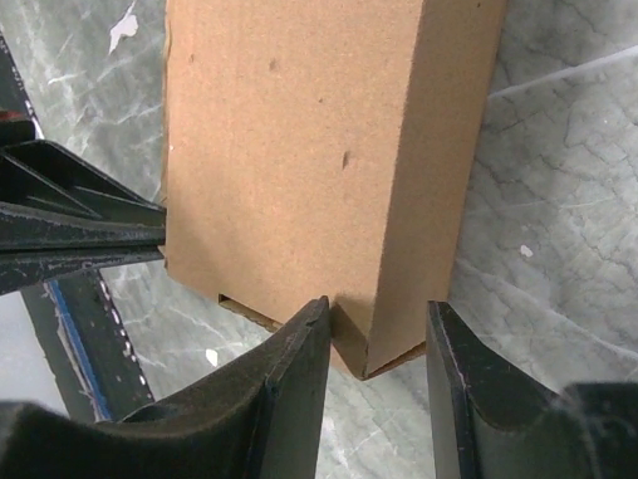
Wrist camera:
(1) Give the horizontal offset in the image from the fingertips to the box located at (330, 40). In mm, please. A rough figure will do. Spell it out.
Solution: twelve millimetres left
(2) How much approach distance remains between the fingertips and the box? In mm, please. A rough figure will do. Spell it out.
Solution: forty-four millimetres
